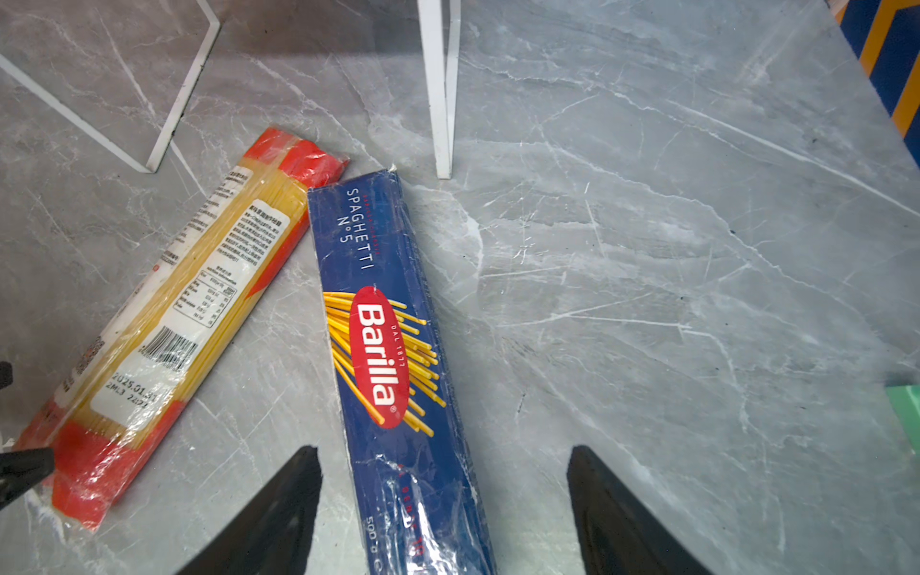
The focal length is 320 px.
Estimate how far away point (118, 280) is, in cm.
27.1
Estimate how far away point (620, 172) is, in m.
0.284
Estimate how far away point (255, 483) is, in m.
0.214
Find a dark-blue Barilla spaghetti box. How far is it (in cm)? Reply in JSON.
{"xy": [423, 522], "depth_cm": 16.5}
